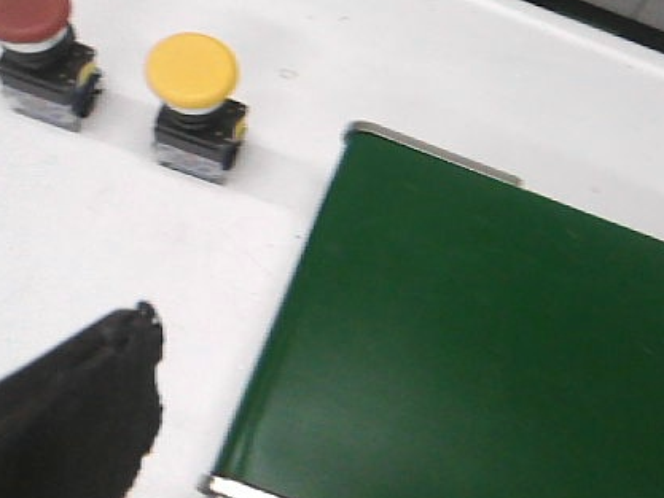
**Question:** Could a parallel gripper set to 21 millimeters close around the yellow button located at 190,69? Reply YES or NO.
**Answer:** NO

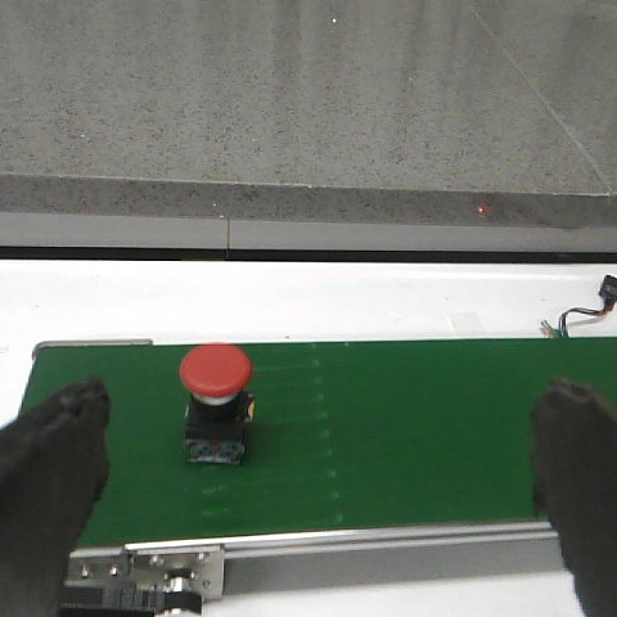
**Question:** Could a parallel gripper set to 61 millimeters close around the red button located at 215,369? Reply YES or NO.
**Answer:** YES

